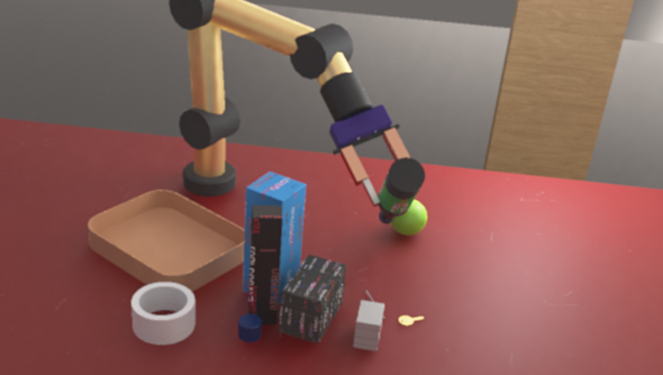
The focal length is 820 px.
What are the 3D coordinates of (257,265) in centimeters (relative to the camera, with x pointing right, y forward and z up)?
(-11.4, 126.6, -12.1)

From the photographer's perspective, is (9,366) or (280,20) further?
(280,20)

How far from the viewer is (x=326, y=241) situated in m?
1.555

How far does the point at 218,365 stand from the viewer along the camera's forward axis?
123.3 cm

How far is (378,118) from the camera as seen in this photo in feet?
4.863

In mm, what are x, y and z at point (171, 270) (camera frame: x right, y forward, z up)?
(-280, 1430, -145)

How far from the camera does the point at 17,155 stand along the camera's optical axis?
175.4cm

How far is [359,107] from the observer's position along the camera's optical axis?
4.808 feet

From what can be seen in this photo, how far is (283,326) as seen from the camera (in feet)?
4.276

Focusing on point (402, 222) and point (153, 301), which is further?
point (402, 222)

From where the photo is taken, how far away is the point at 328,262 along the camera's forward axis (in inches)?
53.27

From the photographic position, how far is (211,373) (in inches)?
47.89

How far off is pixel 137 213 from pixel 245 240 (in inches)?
12.96

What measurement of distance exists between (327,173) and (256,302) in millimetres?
548

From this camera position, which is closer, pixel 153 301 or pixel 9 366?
pixel 9 366

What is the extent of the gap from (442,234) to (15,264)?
31.25 inches

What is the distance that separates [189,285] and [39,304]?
24.3 cm

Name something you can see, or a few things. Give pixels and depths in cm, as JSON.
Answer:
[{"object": "bottle", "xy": [400, 188], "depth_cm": 133.7}, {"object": "cylinder", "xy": [250, 328], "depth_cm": 126.9}, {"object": "tray", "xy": [167, 239], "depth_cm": 151.2}]
